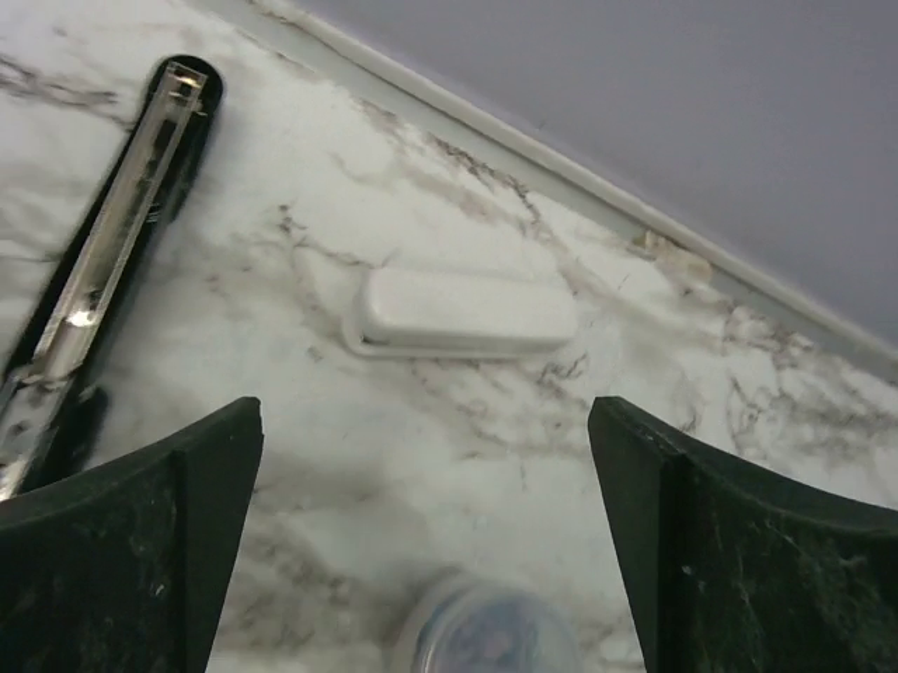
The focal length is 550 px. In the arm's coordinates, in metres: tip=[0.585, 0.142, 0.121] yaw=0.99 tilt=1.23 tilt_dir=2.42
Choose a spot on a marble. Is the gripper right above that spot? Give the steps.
Marble: pixel (407, 470)
Going straight down, the gripper lands at: (349, 451)
Gap right in the picture ≈ 0.027 m
Gap up in the picture ≈ -0.008 m
Picture right, in the arm's axes = (cos(yaw), sin(yaw)) = (cos(0.99), sin(0.99)) = (0.549, 0.836)
Picture up, in the arm's axes = (-sin(yaw), cos(yaw)) = (-0.836, 0.549)
Move = gap right × picture right + gap up × picture up = 0.027 × (0.549, 0.836) + (-0.008) × (-0.836, 0.549) = (0.022, 0.018) m
Target = tip + move = (0.585, 0.142) + (0.022, 0.018) = (0.607, 0.160) m
Length of the move = √(0.022² + 0.018²) = 0.028 m
Lined up (within 0.02 m)? 0.028 ≥ 0.02, so no
